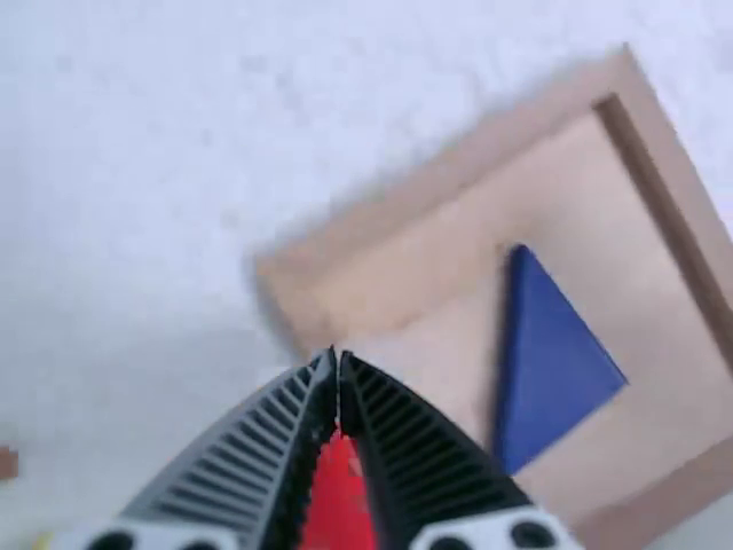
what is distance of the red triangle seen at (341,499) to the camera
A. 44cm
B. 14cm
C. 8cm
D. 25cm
B
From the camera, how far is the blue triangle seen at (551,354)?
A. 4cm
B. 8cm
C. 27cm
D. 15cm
D
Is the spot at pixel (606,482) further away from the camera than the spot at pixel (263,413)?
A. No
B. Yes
B
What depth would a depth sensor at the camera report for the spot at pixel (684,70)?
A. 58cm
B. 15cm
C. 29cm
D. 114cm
B
